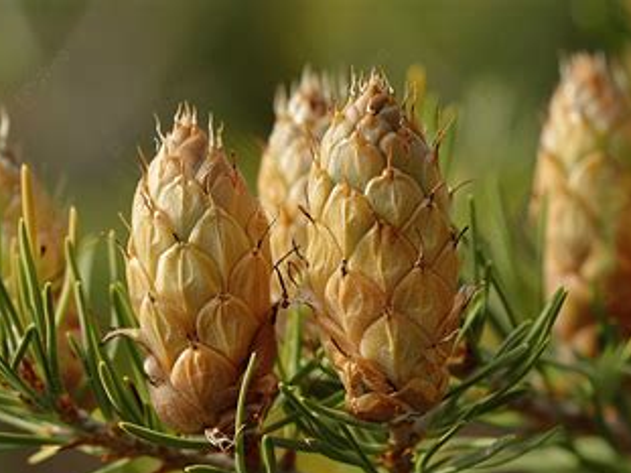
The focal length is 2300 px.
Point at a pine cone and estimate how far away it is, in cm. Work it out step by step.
Location: (382, 256)
Endpoints: (370, 78), (398, 415)
Apparent size = sqrt((398 - 370)^2 + (415 - 78)^2) = 338 px
Physical size: about 4.4 cm
Distance from the camera = focal length * physical size / apparent size = 2300 * 4.4 / 338 = 29.9 cm
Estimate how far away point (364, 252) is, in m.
0.298
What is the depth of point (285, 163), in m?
0.334
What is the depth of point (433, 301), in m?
0.301
